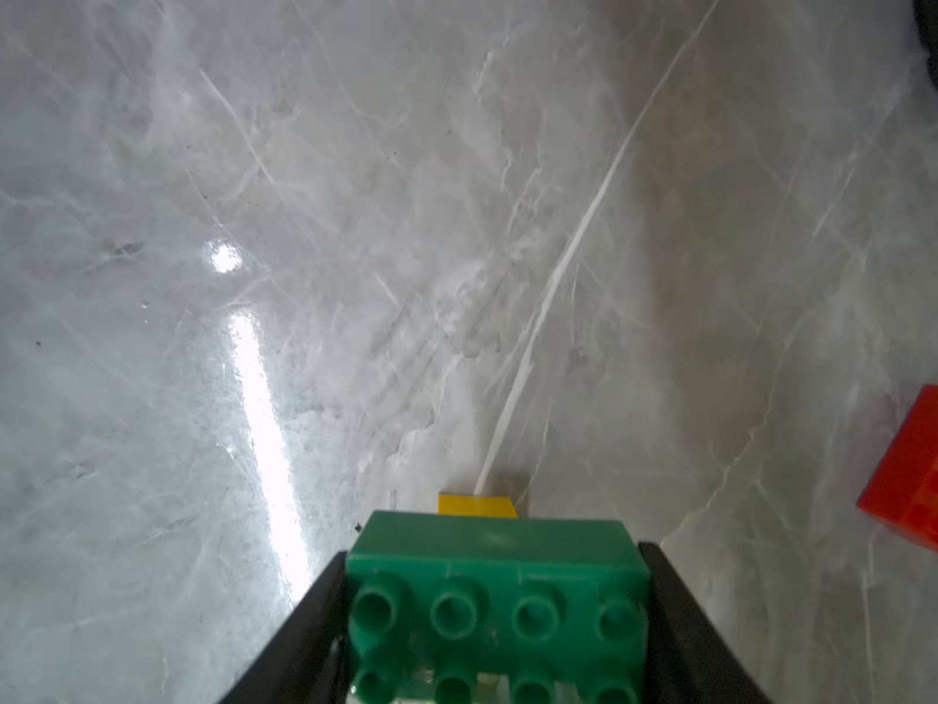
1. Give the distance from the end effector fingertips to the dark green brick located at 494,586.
2.8 centimetres
